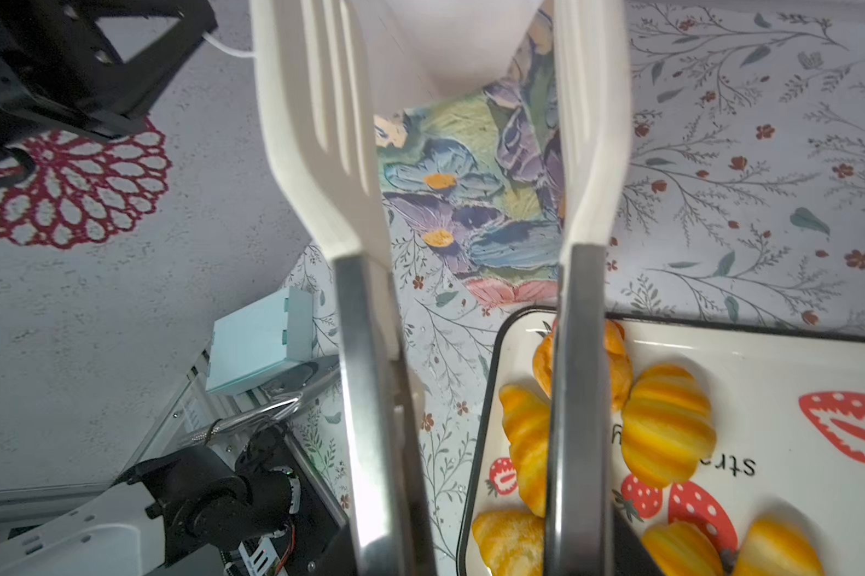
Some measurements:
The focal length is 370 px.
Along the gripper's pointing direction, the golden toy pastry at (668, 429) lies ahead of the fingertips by 136 mm.
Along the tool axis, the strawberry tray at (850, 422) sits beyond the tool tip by 134 mm.
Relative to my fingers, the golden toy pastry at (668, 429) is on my right.
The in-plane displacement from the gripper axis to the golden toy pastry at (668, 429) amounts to 138 mm to the right and 132 mm down.
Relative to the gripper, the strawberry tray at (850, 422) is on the right.
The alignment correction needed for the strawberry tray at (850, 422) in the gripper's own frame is 272 mm to the right and 125 mm down.
